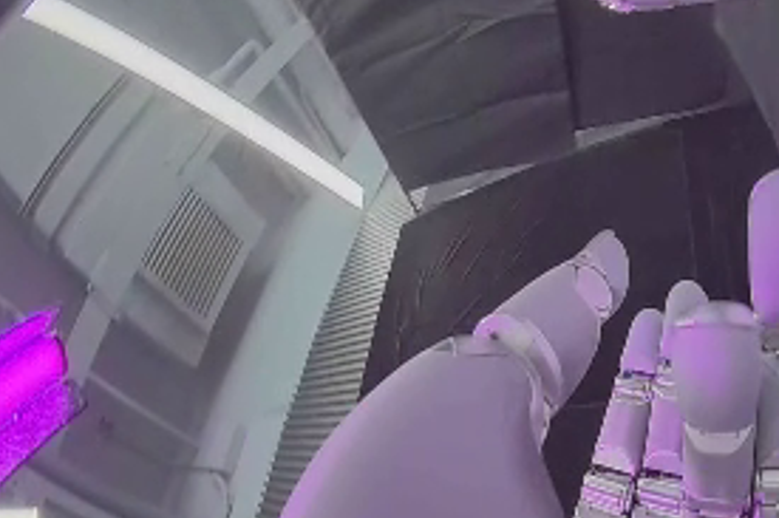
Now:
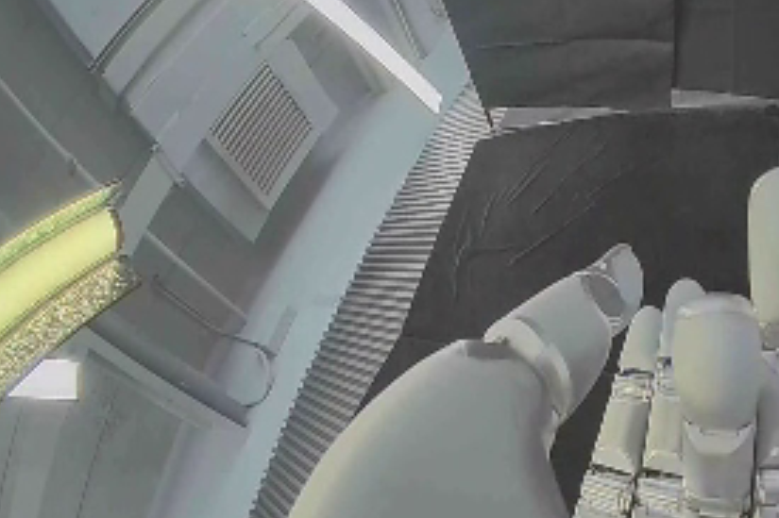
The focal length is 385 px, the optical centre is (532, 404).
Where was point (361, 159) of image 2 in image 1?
[293, 267]
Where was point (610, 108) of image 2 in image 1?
[522, 164]
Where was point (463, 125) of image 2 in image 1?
[387, 214]
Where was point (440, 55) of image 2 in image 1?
[357, 152]
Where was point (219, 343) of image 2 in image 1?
[174, 476]
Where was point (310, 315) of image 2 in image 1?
[261, 429]
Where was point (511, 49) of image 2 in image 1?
[421, 129]
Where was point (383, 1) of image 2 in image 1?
[297, 109]
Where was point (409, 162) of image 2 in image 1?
[340, 260]
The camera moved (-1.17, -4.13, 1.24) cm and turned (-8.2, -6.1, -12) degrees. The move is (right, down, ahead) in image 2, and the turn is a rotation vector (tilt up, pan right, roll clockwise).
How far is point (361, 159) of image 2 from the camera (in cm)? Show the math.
In image 1: (293, 267)
Lens distortion: too large to triangulate
Depth by eye ≈ 192.8 cm
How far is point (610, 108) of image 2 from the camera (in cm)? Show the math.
In image 1: (522, 164)
Lens distortion: too large to triangulate
Depth by eye ≈ 117.8 cm
